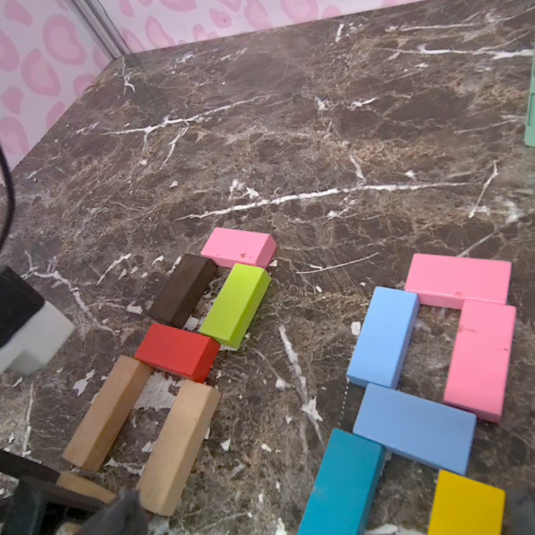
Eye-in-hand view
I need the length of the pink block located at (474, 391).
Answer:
60 mm.
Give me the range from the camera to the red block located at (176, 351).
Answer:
283 mm.
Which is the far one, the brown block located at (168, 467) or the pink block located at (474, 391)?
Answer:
The brown block.
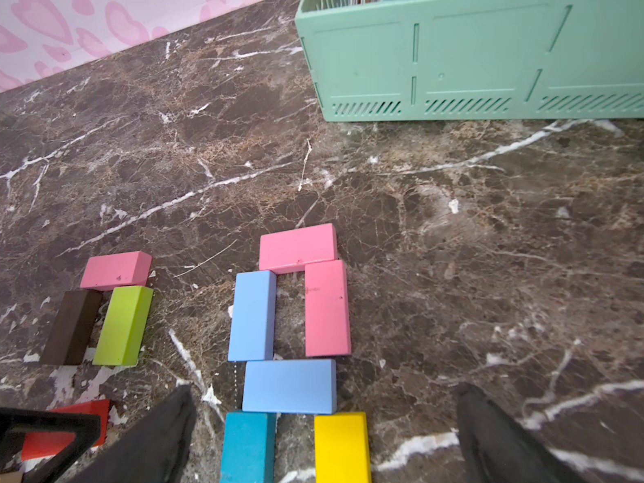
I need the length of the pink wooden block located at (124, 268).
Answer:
66 mm.
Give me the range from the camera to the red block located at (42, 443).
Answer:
208 mm.
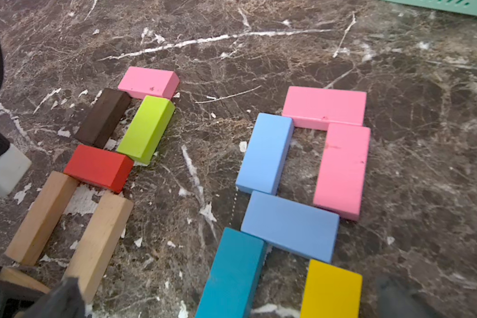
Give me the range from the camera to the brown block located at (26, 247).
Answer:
261 mm.
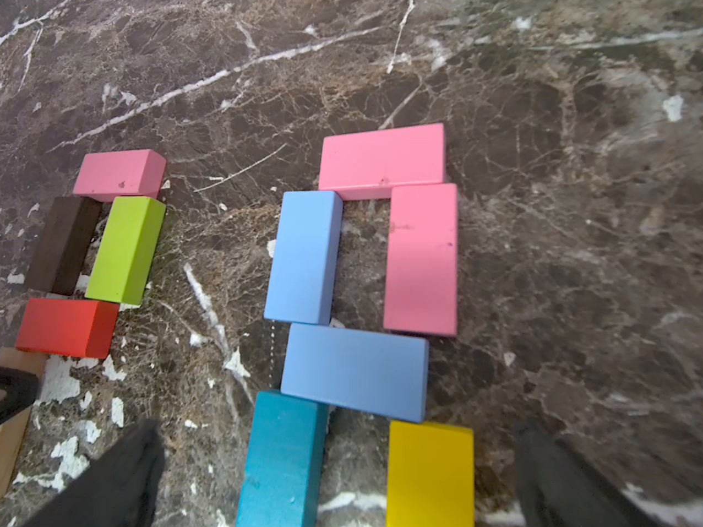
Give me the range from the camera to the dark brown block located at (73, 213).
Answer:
245 mm.
